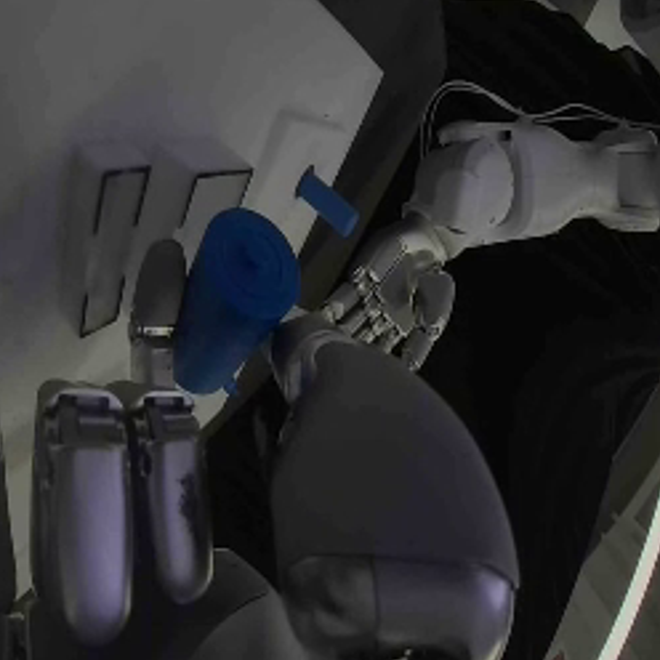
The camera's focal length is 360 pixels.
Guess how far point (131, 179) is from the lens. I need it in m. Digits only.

0.089

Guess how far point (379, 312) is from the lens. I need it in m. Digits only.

0.365

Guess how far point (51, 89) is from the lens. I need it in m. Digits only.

0.061

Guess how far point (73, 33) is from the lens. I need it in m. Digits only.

0.059

